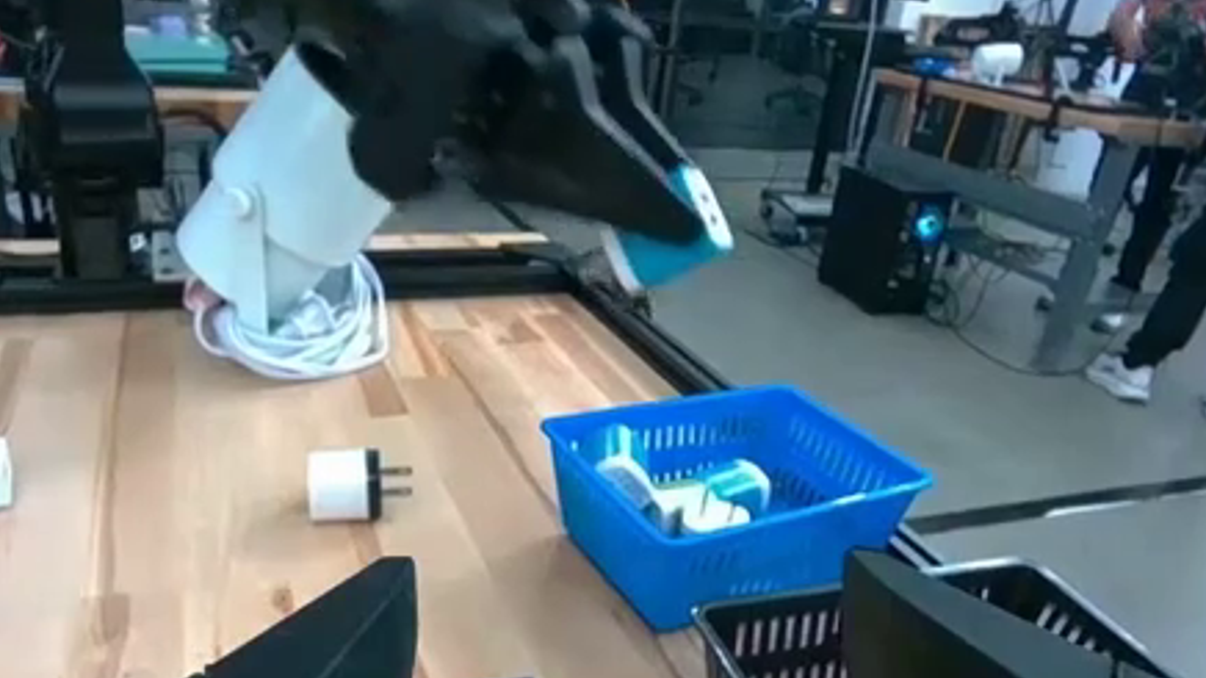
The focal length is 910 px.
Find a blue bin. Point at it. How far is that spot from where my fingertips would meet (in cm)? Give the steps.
Where the fingertips would meet: pixel (651, 610), depth ≈ 10.9 cm
Blue bin: pixel (864, 499), depth ≈ 39.1 cm
Forward = object depth - fingertip depth = 39.1 - 10.9 = 28.2 cm
Right of the fingertips ≈ 12.0 cm
Down from the fingertips ≈ 0.0 cm
Total distance = √(forward² + right² + down²) = √(28.2² + 12.0² + 0.0²) = 30.6 cm
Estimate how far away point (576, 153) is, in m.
0.304
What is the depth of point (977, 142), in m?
3.590
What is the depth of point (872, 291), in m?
3.469
